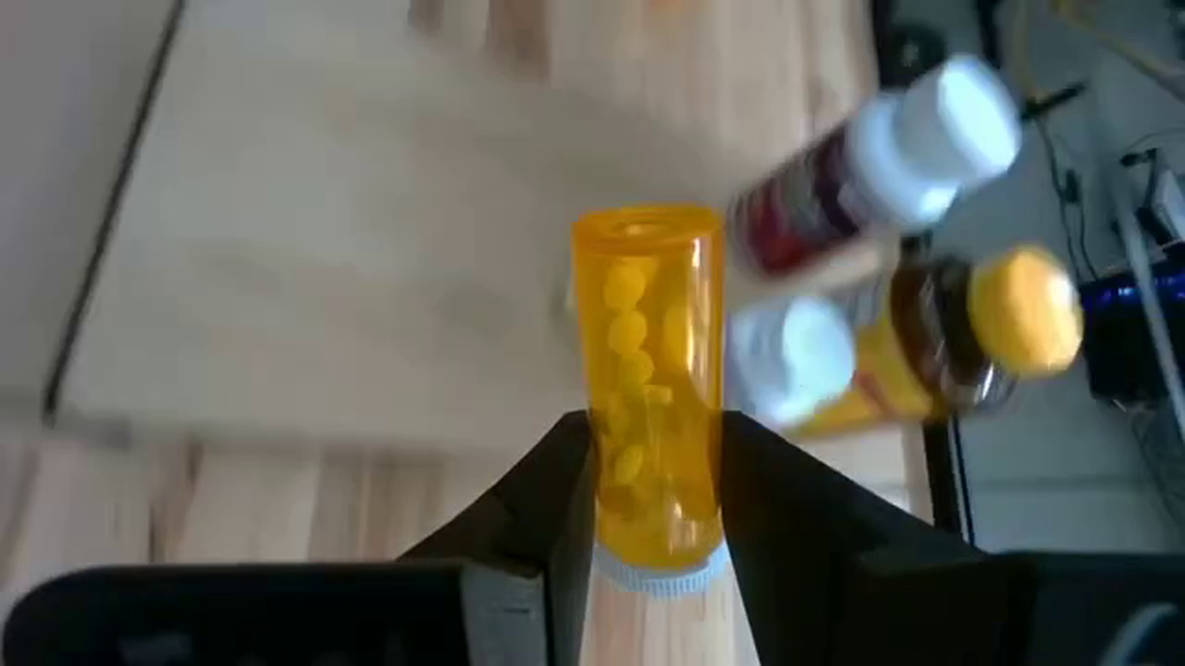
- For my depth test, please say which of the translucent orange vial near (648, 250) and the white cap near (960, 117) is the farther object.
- the white cap
